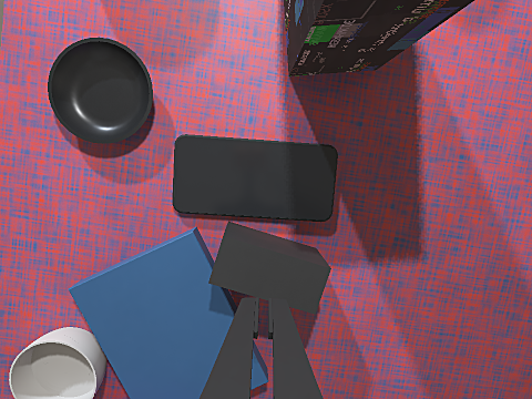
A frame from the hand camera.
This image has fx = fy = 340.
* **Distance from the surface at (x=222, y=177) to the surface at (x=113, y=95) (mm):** 117 mm
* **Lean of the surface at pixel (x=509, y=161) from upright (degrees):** 90 deg
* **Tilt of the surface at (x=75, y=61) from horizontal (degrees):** 44 deg
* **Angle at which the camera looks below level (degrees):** 83 deg
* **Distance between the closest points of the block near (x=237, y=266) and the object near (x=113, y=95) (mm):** 109 mm
